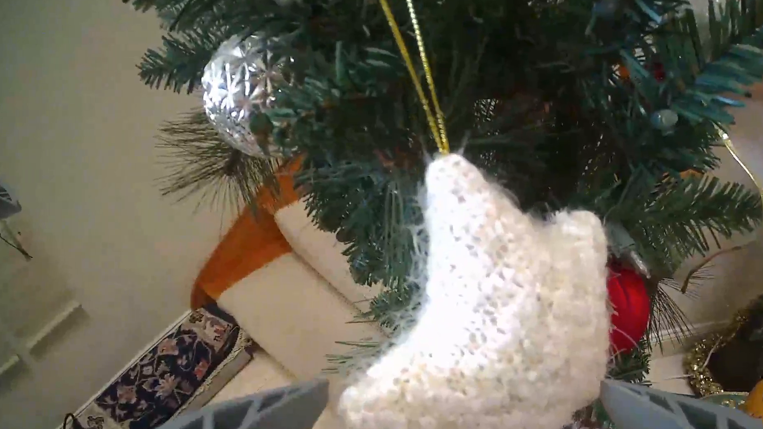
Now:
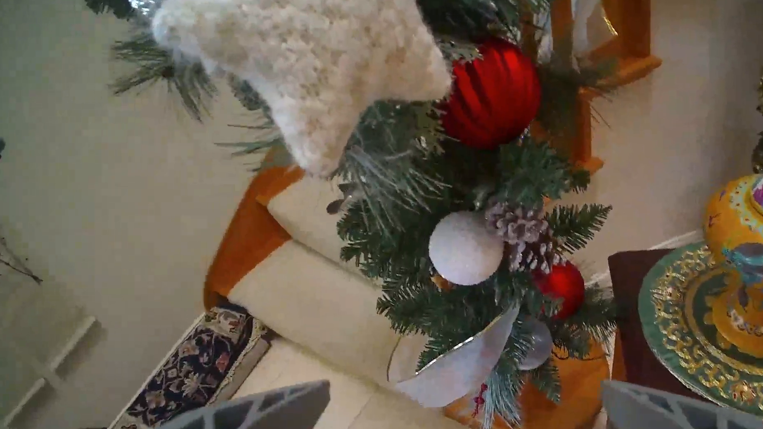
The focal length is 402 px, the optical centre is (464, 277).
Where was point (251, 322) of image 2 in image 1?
[237, 332]
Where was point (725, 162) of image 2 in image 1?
[734, 272]
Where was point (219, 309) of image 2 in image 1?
[206, 312]
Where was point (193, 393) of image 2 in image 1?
[167, 396]
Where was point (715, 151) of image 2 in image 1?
[731, 259]
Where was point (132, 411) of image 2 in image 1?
[101, 402]
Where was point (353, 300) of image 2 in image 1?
[342, 329]
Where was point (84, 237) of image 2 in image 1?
[81, 219]
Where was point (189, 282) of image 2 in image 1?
[180, 277]
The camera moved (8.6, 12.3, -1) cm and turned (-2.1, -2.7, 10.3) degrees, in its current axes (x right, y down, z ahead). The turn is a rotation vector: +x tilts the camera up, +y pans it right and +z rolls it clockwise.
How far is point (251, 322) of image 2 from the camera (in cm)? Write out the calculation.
In image 1: (237, 332)
Lens distortion: too large to triangulate
Estimated depth ≈ 150.2 cm
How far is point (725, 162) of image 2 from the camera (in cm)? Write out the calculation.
In image 1: (734, 272)
Lens distortion: too large to triangulate
Estimated depth ≈ 109.0 cm
